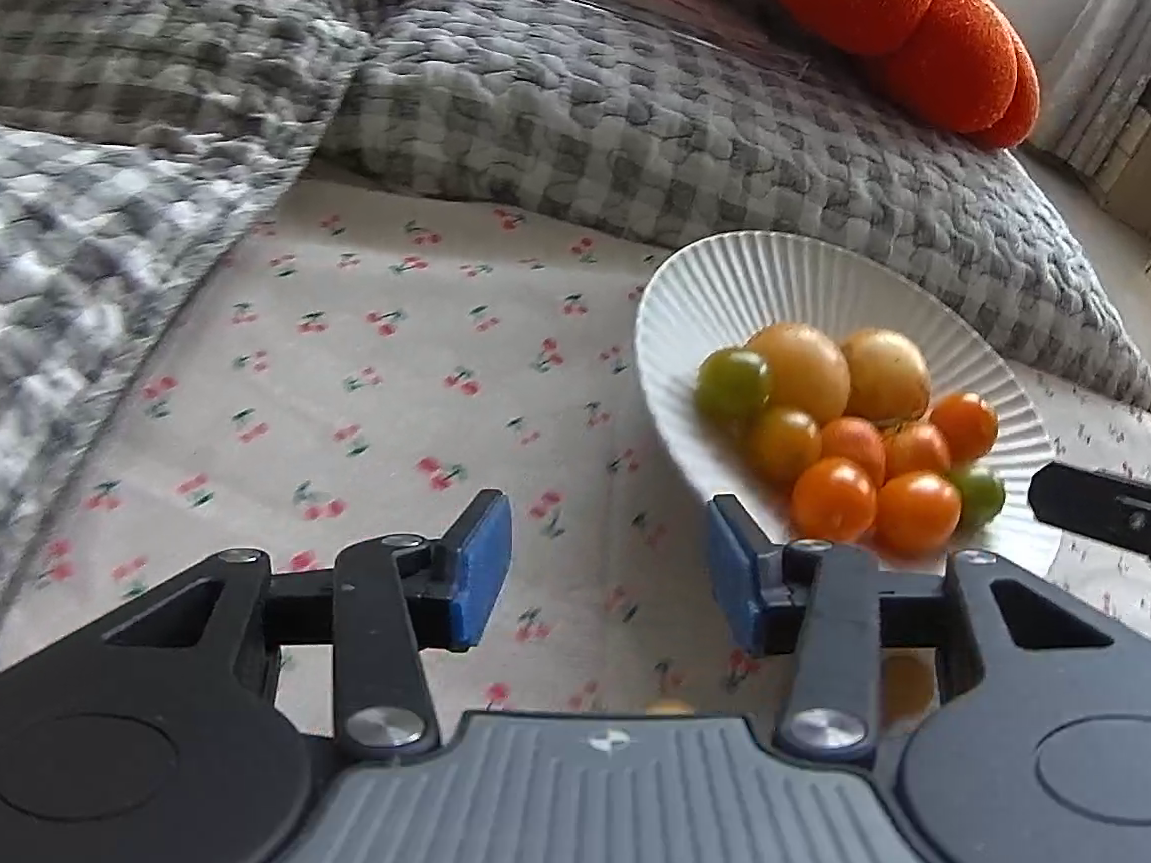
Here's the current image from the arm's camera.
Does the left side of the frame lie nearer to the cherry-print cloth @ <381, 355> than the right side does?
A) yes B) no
A)
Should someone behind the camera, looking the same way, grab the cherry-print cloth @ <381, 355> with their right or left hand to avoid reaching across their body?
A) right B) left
B)
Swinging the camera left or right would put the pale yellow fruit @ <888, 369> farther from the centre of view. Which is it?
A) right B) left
B)
